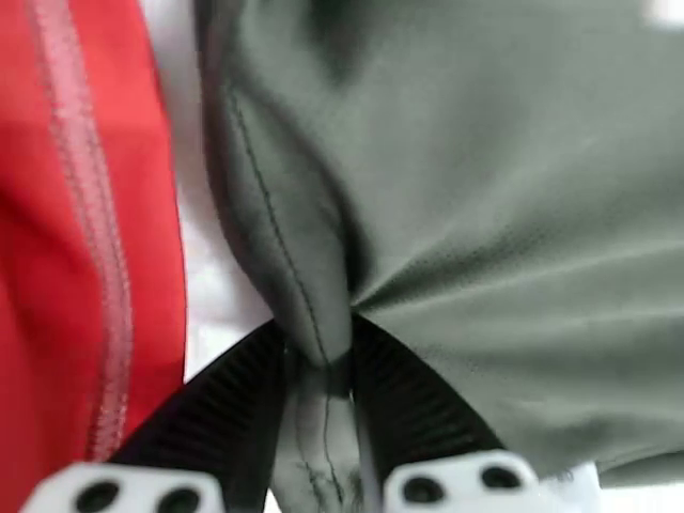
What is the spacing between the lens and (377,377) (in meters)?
0.103

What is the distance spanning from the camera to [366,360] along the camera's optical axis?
0.358ft

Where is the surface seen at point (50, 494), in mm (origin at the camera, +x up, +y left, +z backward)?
(-34, 42, -69)

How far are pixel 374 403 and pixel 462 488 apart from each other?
0.026 m

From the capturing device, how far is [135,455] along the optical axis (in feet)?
0.264

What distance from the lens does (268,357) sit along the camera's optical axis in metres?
0.109

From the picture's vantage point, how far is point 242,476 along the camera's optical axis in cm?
8.1

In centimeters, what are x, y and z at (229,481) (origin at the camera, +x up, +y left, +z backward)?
(-3.6, 1.8, -7.8)

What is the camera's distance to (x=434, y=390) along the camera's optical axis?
0.098m

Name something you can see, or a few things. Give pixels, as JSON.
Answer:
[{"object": "dark shirt", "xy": [481, 160]}]

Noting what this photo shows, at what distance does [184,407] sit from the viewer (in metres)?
0.092

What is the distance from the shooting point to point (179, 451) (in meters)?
0.082
